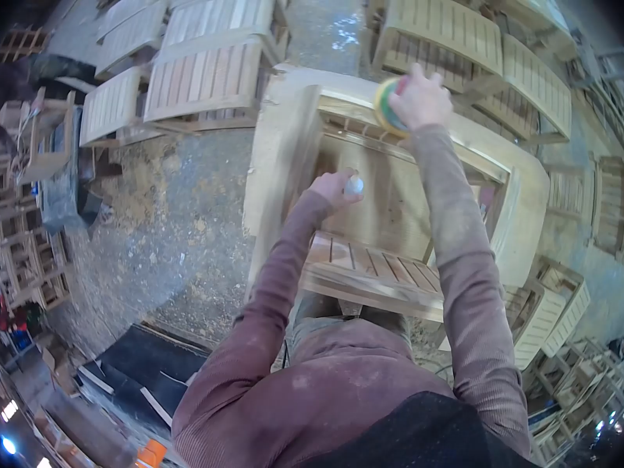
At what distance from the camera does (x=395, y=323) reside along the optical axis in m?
0.550

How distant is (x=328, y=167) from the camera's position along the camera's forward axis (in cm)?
69.5

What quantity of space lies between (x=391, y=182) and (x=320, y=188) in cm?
39.3

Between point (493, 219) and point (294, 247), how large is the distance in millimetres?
420

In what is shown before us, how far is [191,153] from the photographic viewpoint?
1.186 metres

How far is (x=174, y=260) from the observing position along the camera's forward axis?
4.424 feet

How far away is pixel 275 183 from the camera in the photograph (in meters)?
0.417

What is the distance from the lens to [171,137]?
1.164 meters

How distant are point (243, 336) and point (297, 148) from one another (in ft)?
1.040

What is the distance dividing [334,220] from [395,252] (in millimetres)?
218

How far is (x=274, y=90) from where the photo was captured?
0.650 m

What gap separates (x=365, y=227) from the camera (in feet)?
2.373

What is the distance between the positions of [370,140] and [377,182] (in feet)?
0.425

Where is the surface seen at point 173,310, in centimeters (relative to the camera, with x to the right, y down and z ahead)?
(-99.0, 54.1, 144.4)

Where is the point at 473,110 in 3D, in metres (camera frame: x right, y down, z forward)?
(0.852, -0.654, 0.934)

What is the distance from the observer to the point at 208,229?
128.0 cm

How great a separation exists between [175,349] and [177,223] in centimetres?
87.4

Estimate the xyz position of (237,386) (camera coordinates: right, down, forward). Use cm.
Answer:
(-7.2, 14.7, 19.0)
